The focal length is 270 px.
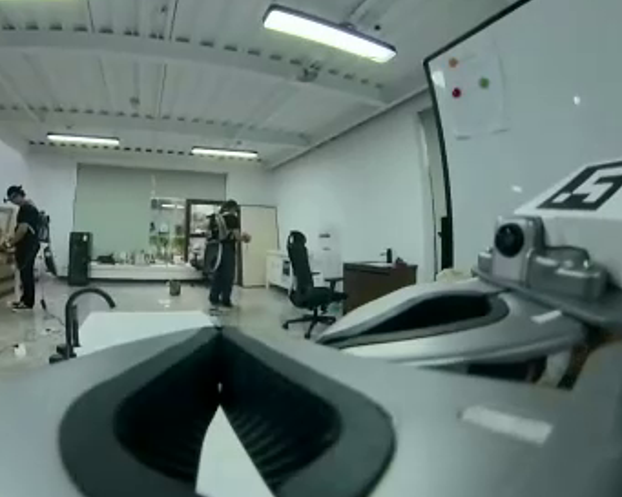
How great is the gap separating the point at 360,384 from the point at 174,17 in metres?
2.46

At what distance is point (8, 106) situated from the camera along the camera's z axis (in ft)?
6.16

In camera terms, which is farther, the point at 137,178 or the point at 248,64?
the point at 137,178

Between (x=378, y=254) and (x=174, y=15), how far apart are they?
3462 mm

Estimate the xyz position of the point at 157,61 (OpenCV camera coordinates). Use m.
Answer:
(-1.199, -1.577, 1.722)

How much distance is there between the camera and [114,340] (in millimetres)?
1040

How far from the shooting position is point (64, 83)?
186.4 cm

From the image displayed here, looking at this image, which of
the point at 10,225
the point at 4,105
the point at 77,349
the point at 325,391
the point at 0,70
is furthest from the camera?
the point at 10,225

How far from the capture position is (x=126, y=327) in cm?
121.9

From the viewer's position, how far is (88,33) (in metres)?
1.30

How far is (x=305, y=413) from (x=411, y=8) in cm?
263.3

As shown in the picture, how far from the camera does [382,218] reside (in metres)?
3.71

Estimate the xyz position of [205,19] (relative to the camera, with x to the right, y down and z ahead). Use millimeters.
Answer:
(-698, -1765, 1568)

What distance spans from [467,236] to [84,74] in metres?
3.38

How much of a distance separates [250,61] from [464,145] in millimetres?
2139

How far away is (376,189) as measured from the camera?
12.301 ft

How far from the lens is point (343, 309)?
359.6 cm

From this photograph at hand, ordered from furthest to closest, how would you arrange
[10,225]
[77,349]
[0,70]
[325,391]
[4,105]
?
[10,225] → [4,105] → [0,70] → [77,349] → [325,391]

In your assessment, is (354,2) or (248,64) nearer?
(354,2)

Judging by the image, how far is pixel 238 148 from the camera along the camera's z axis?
4054 mm

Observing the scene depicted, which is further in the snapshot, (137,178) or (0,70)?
(137,178)

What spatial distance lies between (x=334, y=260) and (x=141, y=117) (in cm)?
355.4

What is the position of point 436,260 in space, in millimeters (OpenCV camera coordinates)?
(1435, 155, 3260)
